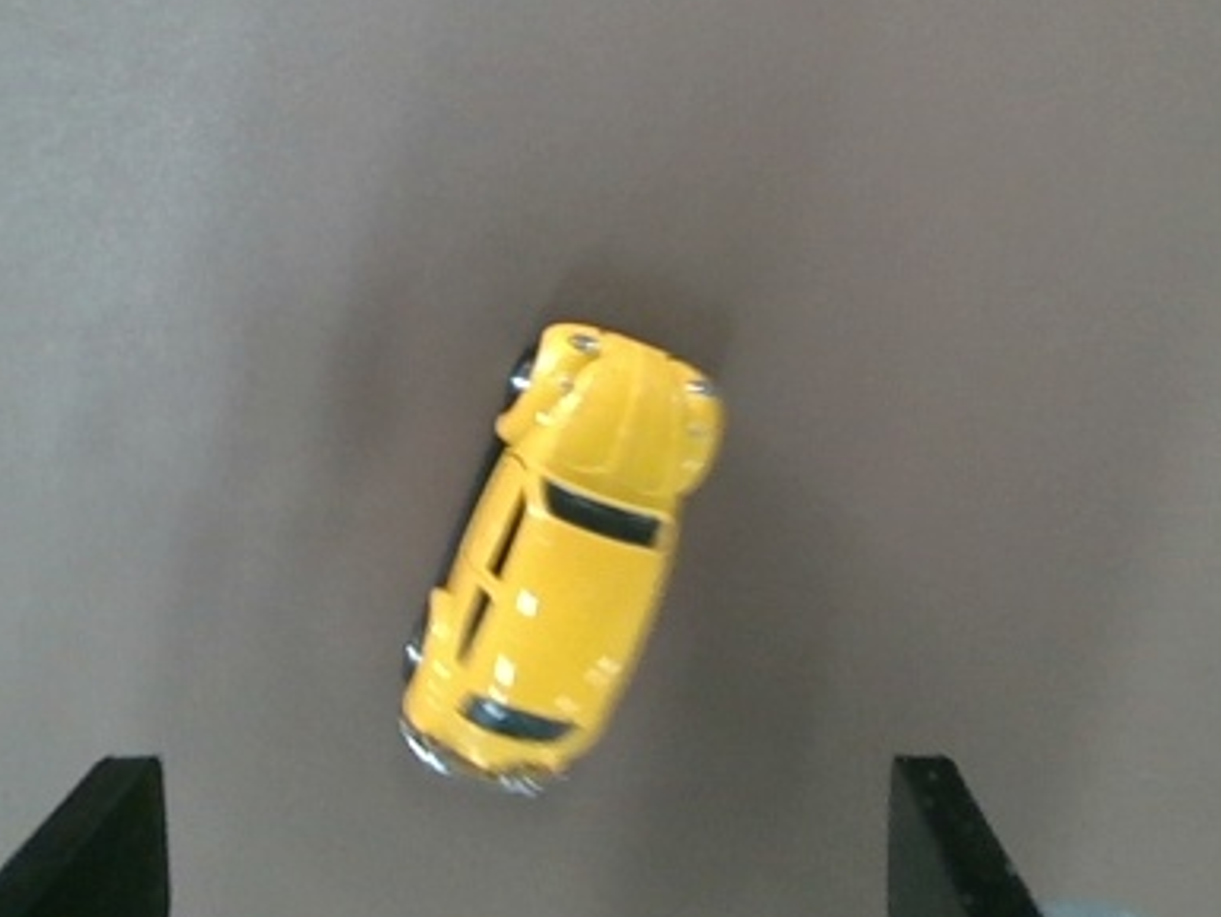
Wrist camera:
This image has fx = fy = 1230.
How wide must the gripper open to fit around the yellow beetle car @ [518, 661]? 4.8 cm.
How long is the yellow beetle car @ [518, 661] physically? 10.7 cm.
